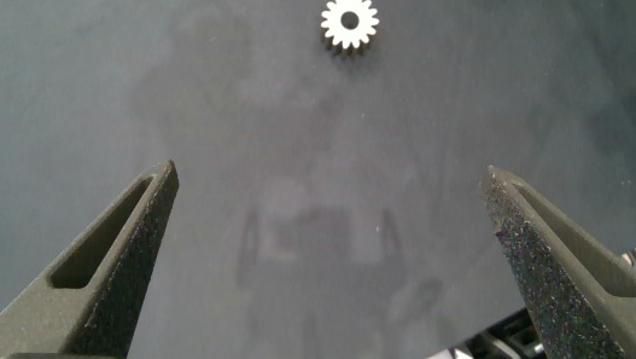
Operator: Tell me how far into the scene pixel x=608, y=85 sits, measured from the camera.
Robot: 330 millimeters.
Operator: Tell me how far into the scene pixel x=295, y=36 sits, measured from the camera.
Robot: 318 millimeters.
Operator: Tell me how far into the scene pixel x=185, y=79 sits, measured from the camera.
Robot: 313 millimeters.
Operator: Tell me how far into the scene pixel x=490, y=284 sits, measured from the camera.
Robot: 317 millimeters.
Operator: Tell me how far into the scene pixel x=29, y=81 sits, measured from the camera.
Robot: 307 millimeters.
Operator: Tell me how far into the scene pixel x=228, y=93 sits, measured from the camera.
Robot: 314 millimeters.
